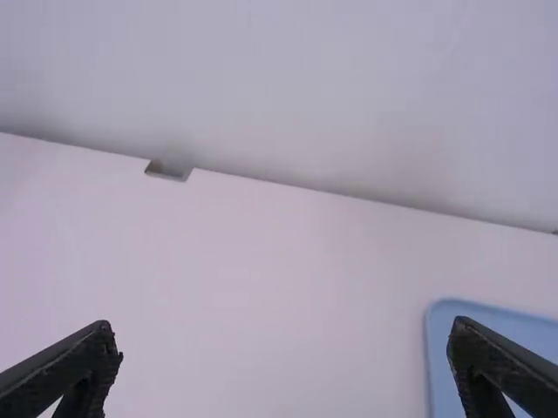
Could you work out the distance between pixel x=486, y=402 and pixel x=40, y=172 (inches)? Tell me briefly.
Approximately 22.3 in.
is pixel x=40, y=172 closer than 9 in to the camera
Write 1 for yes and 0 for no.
0
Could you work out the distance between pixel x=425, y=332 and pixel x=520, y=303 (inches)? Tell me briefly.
They're about 5.2 in apart.
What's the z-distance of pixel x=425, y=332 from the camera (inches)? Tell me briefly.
That's 14.5 in.
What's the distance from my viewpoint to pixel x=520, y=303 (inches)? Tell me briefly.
15.7 in, roughly.
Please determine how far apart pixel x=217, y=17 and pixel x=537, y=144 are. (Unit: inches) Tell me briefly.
About 15.8 in.
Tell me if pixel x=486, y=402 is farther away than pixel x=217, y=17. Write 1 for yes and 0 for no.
0
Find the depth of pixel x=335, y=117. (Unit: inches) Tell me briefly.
The camera is 17.0 in from pixel x=335, y=117.
